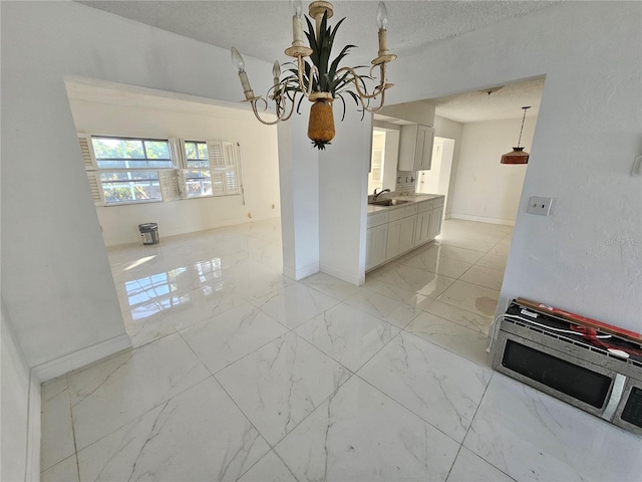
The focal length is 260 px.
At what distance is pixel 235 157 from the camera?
621 centimetres

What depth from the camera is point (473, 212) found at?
6793 mm

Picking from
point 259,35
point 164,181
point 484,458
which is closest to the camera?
point 484,458

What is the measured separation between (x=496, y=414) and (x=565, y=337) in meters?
0.63

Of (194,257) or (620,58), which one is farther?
(194,257)

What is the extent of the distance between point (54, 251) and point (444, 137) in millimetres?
6584

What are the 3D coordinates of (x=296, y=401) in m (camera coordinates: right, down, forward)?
(-0.16, 1.02, 1.69)

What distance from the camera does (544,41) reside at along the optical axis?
169cm

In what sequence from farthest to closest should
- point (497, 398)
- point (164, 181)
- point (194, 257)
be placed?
1. point (164, 181)
2. point (194, 257)
3. point (497, 398)

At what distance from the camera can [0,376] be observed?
3.97ft

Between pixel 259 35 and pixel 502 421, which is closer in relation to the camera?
pixel 502 421

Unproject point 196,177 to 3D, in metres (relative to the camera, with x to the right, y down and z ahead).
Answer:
(-2.74, -1.40, 5.79)

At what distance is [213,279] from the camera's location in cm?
345

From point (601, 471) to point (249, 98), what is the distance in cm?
250

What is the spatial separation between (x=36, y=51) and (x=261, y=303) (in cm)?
243

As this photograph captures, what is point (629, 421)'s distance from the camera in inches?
58.7

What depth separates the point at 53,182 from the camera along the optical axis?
66.8 inches

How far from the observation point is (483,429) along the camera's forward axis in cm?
151

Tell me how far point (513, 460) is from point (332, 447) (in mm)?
922

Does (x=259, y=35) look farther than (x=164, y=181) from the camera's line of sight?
No

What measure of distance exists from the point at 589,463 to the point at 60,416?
2950 millimetres

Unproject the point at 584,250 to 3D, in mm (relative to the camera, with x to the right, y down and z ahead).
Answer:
(1743, 63, 1748)

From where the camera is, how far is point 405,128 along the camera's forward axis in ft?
14.7
